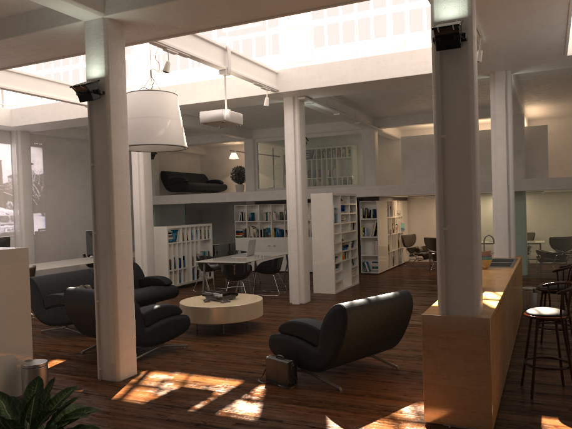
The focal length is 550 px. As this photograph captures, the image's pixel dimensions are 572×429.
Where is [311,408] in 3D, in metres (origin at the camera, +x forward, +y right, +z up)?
(6.41, 0.30, -2.25)

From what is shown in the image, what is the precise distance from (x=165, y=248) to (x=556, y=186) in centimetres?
1142

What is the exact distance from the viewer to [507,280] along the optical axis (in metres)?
8.07

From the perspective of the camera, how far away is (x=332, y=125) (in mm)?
19709

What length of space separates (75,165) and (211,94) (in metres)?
8.63

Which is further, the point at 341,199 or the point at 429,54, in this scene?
the point at 341,199

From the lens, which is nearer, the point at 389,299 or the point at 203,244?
the point at 389,299

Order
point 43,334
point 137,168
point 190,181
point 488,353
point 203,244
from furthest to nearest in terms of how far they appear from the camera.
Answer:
point 190,181, point 203,244, point 137,168, point 43,334, point 488,353

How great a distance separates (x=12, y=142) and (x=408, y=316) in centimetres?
1468

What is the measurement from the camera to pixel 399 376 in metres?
7.49

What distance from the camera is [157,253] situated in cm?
1630

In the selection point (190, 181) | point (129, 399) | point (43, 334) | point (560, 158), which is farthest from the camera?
point (190, 181)

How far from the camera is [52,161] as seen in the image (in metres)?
19.0

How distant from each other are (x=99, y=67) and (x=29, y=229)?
1173cm

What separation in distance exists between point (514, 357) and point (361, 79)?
6.49 metres

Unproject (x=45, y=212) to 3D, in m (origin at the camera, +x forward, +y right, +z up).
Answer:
(18.67, -8.04, 0.05)

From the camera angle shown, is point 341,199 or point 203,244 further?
point 203,244

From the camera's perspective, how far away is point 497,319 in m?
6.16

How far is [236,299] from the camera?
35.8 ft

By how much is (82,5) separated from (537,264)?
47.1 feet

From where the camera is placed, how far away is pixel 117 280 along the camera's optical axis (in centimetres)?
769

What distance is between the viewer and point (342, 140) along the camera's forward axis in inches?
778

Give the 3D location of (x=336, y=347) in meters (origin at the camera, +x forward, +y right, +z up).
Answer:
(6.82, 0.63, -1.64)
